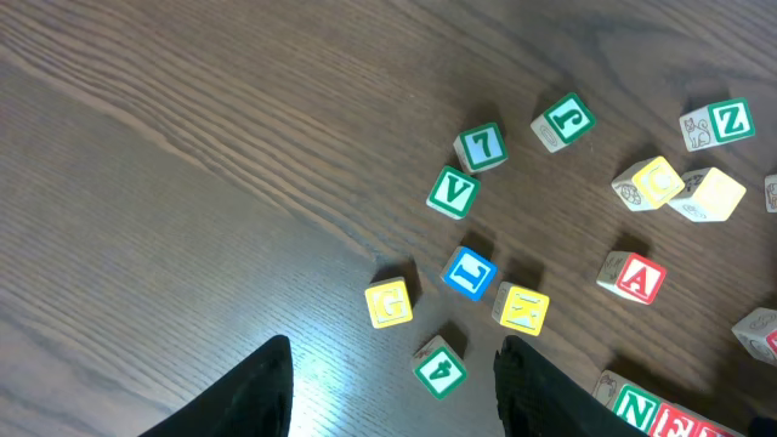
The horizontal offset in the image from the tool tip to the yellow-topped cube at (x=648, y=183) is 19 cm to the right.
The forward offset of the yellow cube at (x=386, y=291) from the gripper's fingertips along the gripper's pointing direction is 17 cm.
Projected onto the approach axis, the distance from the fingertips to the yellow-topped cube at (x=648, y=183) comes to 20 cm.
